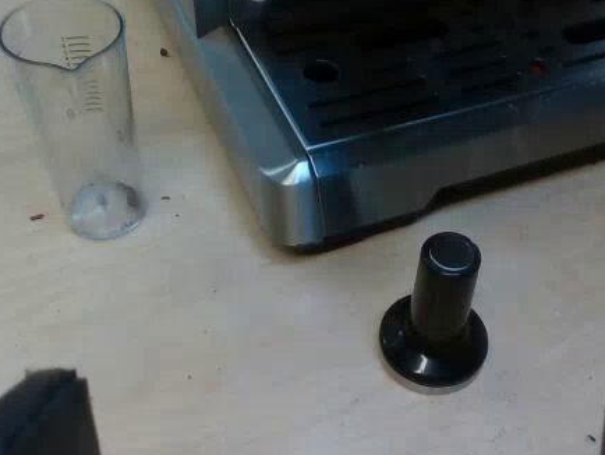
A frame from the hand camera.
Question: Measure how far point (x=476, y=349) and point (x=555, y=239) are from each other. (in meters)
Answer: Around 0.093m.

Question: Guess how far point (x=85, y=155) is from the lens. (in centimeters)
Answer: Its depth is about 39.0cm.

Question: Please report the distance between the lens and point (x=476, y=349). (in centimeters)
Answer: Point (x=476, y=349) sits about 37.9cm away.

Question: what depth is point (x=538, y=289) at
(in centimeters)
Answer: Maybe 41.4cm.

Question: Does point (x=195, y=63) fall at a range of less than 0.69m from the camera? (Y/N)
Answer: Y.

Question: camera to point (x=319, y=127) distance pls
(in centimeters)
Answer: Looks like 40.9cm.

